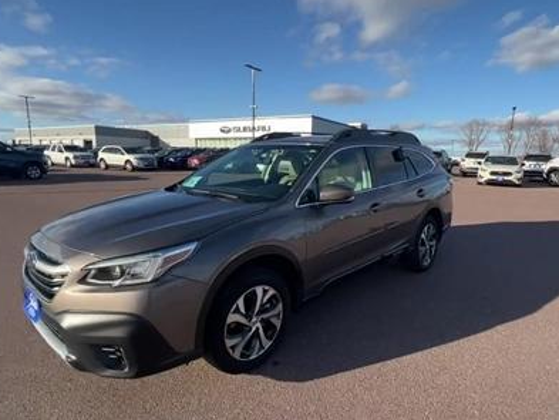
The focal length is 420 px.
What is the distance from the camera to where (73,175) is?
23.6 meters

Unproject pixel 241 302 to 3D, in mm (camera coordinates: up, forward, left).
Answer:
(-631, 2819, 256)

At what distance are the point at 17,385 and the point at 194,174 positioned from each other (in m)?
2.41

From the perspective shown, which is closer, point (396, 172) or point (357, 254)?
point (357, 254)

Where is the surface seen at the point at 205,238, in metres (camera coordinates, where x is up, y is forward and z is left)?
(-0.18, 2.63, 0.46)

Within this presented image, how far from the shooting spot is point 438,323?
3.70 meters

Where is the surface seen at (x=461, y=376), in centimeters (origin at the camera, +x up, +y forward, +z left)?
(-118, 285, -129)

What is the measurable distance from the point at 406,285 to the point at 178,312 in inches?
121

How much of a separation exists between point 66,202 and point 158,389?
1073cm

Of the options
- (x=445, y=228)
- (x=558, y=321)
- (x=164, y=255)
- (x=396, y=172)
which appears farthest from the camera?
(x=445, y=228)

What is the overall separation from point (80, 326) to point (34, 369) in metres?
1.03

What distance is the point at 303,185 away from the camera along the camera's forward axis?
3398 millimetres

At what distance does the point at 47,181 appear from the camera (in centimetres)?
1913

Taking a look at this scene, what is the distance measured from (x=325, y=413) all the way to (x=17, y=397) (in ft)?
6.47

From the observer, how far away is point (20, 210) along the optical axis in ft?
34.3

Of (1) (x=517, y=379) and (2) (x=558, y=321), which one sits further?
(2) (x=558, y=321)

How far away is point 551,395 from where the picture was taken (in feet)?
8.59

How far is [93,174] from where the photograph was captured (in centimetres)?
2533

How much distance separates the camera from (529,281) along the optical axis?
192 inches

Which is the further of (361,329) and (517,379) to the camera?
(361,329)

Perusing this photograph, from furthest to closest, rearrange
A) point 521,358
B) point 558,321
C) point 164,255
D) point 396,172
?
1. point 396,172
2. point 558,321
3. point 521,358
4. point 164,255

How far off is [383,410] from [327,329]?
1133 millimetres

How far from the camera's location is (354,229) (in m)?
3.82
